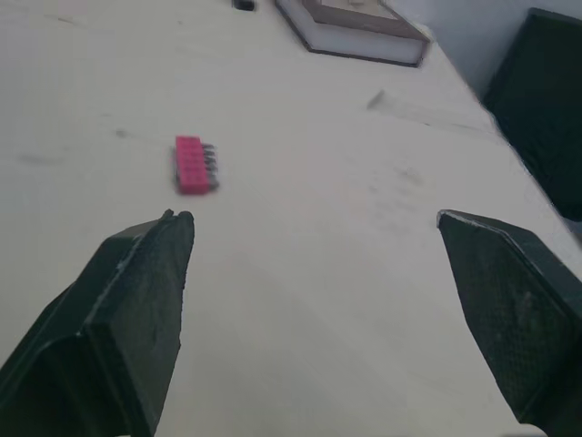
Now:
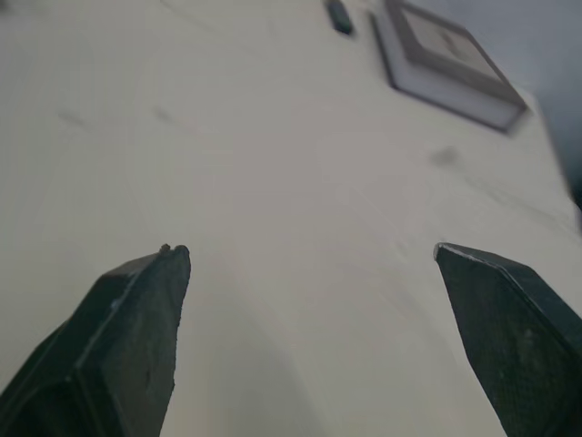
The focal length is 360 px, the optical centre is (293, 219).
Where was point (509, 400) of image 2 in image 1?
on the gripper
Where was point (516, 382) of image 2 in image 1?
on the gripper
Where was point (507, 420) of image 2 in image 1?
on the gripper
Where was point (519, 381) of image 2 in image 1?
on the gripper
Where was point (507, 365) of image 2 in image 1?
on the gripper
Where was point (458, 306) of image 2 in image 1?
on the gripper
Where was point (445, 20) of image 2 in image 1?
out of view
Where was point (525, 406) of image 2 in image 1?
on the gripper
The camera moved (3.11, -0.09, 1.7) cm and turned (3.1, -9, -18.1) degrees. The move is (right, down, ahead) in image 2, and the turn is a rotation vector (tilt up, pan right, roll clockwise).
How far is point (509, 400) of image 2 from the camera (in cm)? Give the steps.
Match in image 1: it moves with the camera, so can't triangulate
Depth by eye: about 6.9 cm
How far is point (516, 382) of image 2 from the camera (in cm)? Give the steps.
Match in image 1: it moves with the camera, so can't triangulate
Depth by eye: about 6.7 cm
